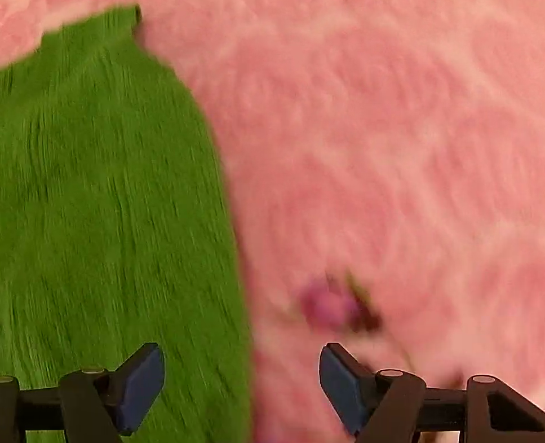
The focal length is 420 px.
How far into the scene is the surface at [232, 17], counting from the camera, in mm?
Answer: around 379 mm
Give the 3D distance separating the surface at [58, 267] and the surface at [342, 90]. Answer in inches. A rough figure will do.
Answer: around 9 in
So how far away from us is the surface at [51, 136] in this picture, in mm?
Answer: around 291 mm
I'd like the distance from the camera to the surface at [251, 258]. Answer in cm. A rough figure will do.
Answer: around 25 cm
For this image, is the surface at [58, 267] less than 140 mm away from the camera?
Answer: no
